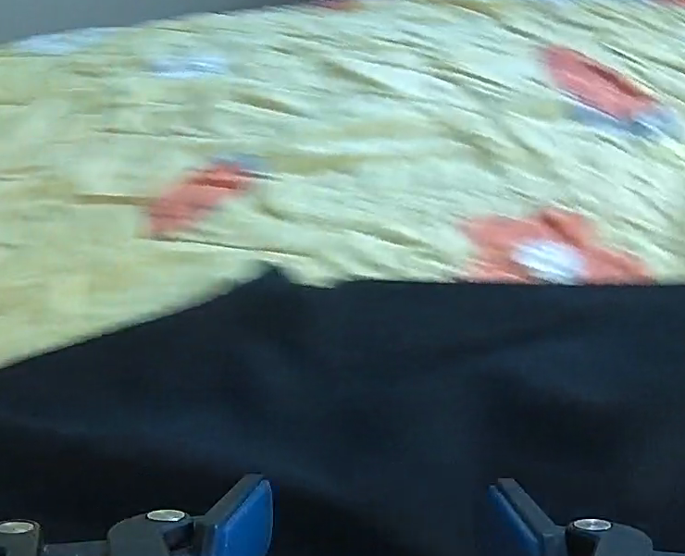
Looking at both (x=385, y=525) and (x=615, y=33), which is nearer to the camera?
(x=385, y=525)

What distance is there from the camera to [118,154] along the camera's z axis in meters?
0.450

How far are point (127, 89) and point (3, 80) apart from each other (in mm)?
159

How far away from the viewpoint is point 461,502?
0.226 m

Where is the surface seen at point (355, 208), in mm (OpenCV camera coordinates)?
(7, -39, 390)

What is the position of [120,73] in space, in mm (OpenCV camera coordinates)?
(-200, -185, 582)

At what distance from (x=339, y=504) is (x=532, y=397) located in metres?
0.092

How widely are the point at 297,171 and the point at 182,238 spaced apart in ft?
0.299

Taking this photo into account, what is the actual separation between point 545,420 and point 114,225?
0.840 ft

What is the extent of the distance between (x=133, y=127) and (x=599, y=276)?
0.339 meters

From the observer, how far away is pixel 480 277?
33.7 centimetres

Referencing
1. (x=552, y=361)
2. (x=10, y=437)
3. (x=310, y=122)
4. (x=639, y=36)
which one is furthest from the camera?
(x=639, y=36)

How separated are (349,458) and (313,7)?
623 millimetres

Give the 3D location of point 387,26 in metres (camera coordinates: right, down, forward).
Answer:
(0.043, -0.260, 0.679)

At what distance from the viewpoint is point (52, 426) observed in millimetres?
249

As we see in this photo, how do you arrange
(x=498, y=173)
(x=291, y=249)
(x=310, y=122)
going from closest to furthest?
(x=291, y=249) < (x=498, y=173) < (x=310, y=122)

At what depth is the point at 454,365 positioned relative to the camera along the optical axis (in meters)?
0.280

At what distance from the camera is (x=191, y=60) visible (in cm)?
60.2

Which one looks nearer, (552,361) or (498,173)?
(552,361)

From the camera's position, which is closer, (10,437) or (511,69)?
(10,437)

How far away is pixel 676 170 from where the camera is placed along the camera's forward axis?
43.2 centimetres

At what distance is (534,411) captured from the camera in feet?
0.852

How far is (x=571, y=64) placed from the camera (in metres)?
0.598
